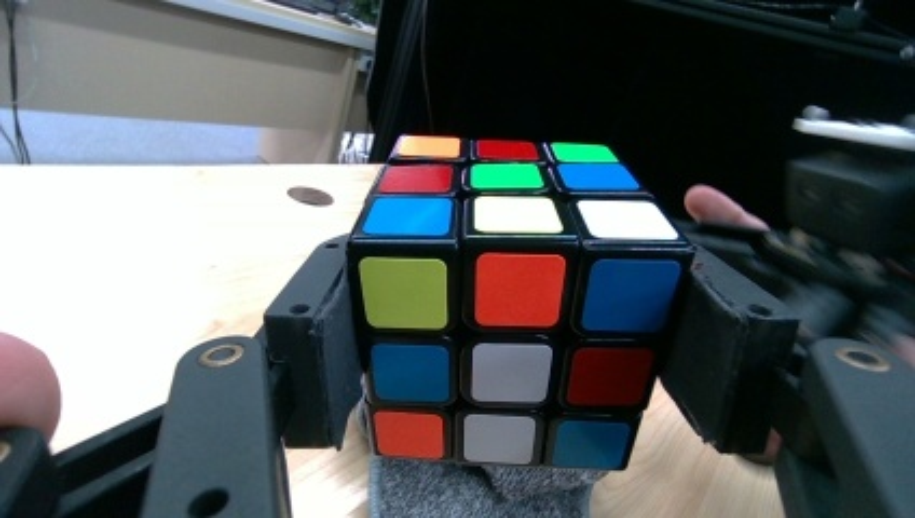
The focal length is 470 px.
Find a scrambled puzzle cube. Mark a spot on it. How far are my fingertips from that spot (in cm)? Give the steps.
Where the fingertips would meet: at (499, 285), depth: about 11.2 cm
Scrambled puzzle cube: at (519, 314), depth: about 8.6 cm
Forward = object depth - fingertip depth = 8.6 - 11.2 = -2.6 cm
Right of the fingertips: about 0.1 cm
Down from the fingertips: about 0.4 cm
Total distance = sqrt(forward^2 + right^2 + down^2) = sqrt((-2.6)^2 + 0.1^2 + 0.4^2) = 2.6 cm
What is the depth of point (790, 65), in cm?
95.1
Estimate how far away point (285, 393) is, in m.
0.075
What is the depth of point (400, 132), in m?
1.535
